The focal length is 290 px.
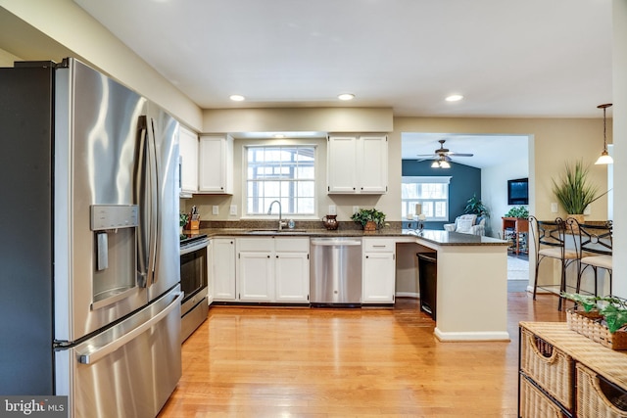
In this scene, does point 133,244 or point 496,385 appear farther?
point 496,385

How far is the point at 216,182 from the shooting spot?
12.6 feet

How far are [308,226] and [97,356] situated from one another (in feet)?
9.94

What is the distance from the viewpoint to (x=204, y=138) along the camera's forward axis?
12.5 ft

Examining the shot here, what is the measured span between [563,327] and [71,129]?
2.41 metres

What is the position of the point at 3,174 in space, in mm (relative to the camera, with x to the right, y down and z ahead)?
(-1216, -134, 1145)

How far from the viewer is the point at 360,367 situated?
87.0 inches

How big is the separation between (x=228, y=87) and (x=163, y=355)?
251cm

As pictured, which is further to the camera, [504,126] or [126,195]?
[504,126]

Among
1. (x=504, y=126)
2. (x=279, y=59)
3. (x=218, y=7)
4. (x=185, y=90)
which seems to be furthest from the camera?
(x=504, y=126)

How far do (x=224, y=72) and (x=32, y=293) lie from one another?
225cm

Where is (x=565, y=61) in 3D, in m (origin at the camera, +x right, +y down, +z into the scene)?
(2.18, -1.28, 2.52)

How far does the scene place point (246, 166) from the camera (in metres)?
4.20

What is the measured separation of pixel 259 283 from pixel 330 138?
2035mm

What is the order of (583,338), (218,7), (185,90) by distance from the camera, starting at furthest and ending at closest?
(185,90), (218,7), (583,338)

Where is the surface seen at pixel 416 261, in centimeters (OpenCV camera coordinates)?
(143, 73, 404)

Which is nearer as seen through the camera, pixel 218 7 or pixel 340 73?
pixel 218 7

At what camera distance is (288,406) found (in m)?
1.79

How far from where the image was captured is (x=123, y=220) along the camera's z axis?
4.51 ft

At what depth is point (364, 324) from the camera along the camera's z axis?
9.98 ft

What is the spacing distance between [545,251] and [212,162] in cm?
451

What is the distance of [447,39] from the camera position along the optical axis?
217 centimetres

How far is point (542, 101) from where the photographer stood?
3.48 meters
